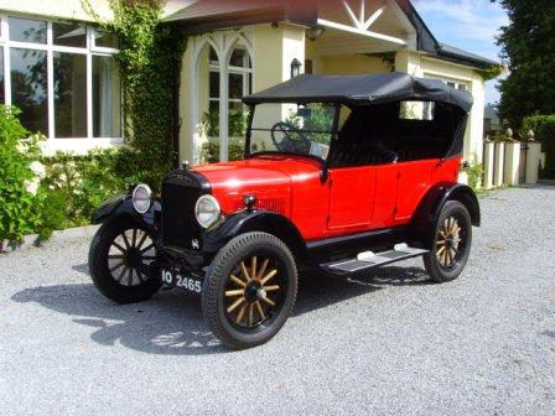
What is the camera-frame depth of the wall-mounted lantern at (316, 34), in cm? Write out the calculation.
Opposite edges: (308, 39), (323, 27)
Actual span across the view ≈ 28.8 cm
Span in the image = √((323 - 308)² + (39 - 27)²) = 19 px
Focal length ≈ 630 px
Distance from the camera = focal length × actual span / span in the image = 630 × 28.8 / 19 = 954.9 cm
